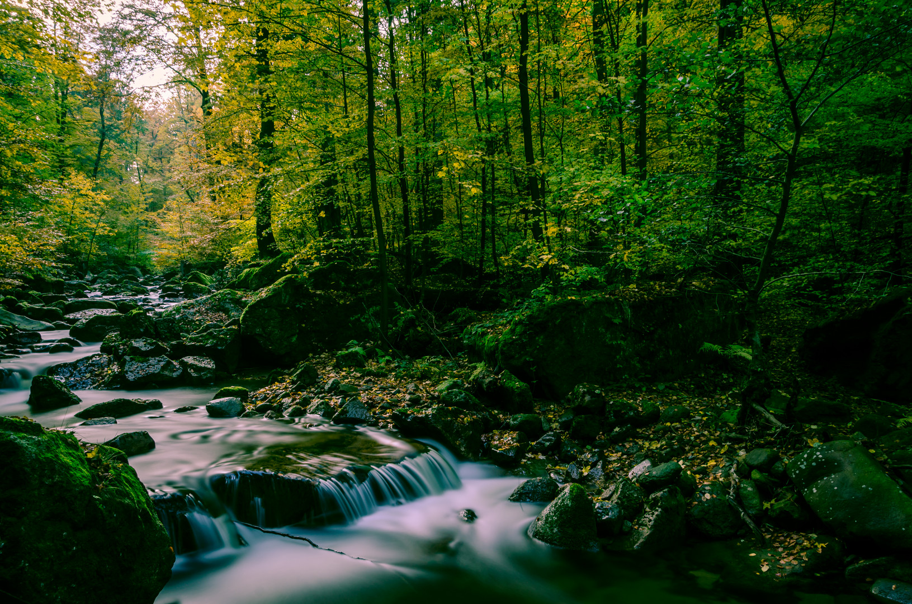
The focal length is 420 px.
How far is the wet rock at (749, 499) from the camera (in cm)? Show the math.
Opposite edges: (742, 479), (758, 519)
True size ≈ 41.9 cm
Size in pixels = √((758 - 742)² + (519 - 479)²) = 43 px
Depth = focal length · true size / size in pixels = 420 · 41.9 / 43 = 409.3 cm
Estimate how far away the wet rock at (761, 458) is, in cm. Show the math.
Opposite edges: (744, 458), (779, 458)
True size ≈ 36.2 cm
Size in pixels = 779 - 744 = 35 px
Depth = focal length · true size / size in pixels = 420 · 36.2 / 35 = 434.4 cm
